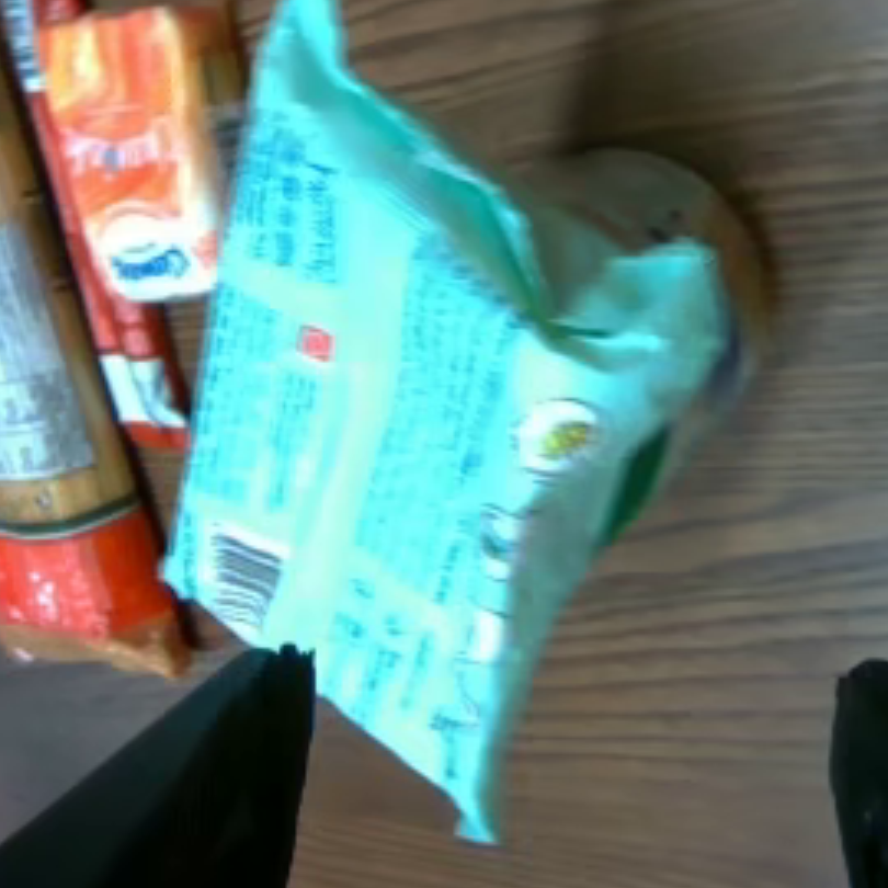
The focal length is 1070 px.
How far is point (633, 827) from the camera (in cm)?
30.7
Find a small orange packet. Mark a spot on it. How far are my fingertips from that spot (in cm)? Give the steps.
Where the fingertips would meet: pixel (574, 710), depth ≈ 9.5 cm
Small orange packet: pixel (143, 77), depth ≈ 26.5 cm
Forward = object depth - fingertip depth = 26.5 - 9.5 = 17.0 cm
Right of the fingertips ≈ -10.8 cm
Down from the fingertips ≈ -9.5 cm
Straight-line distance = √(forward² + right² + down²) = √(17.0² + (-10.8)² + (-9.5)²) = 22.3 cm
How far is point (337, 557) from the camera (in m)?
0.167
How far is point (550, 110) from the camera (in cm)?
24.4
